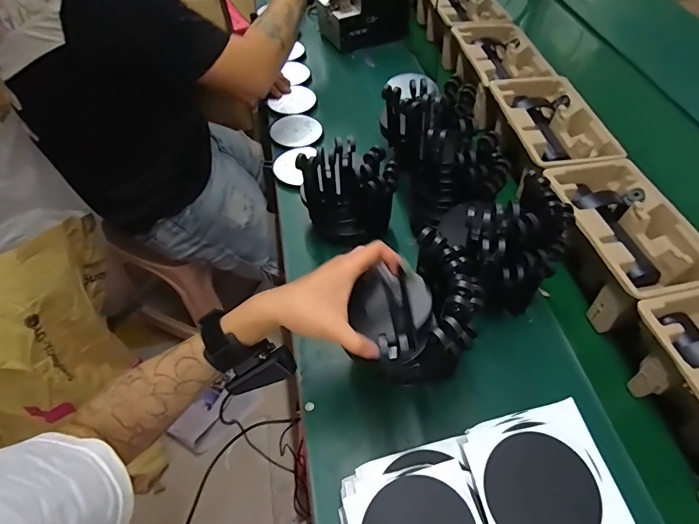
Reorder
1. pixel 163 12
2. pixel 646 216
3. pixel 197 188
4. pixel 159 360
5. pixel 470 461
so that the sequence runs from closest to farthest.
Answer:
pixel 470 461 < pixel 159 360 < pixel 646 216 < pixel 163 12 < pixel 197 188

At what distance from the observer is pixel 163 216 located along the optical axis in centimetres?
91.8

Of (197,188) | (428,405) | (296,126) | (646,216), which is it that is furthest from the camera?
(197,188)

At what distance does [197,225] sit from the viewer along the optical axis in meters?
0.936

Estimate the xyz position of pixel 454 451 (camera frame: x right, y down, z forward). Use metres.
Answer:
(0.098, 0.175, 0.391)

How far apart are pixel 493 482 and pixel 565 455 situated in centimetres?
7.1

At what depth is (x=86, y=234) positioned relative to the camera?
38.41 inches

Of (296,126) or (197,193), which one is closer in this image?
(296,126)

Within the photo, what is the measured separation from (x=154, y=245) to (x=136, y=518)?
0.670 meters

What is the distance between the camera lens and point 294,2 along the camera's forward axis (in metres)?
0.794

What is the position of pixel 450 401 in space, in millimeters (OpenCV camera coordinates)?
(117, 159, 483)

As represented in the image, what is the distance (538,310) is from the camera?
573 mm

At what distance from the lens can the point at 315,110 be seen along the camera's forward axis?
861mm

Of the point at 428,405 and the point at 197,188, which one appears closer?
the point at 428,405

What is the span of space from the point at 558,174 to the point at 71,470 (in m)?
0.623

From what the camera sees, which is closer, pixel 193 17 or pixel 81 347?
pixel 193 17

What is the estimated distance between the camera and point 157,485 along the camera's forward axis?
111.6 cm

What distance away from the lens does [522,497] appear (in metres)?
0.349

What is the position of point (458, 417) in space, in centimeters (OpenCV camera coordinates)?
(12.3, 17.3, 47.2)

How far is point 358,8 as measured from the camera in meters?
0.924

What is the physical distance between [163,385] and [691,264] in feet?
1.986

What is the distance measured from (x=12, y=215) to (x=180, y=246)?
1.065 feet

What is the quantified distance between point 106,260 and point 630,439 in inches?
42.90
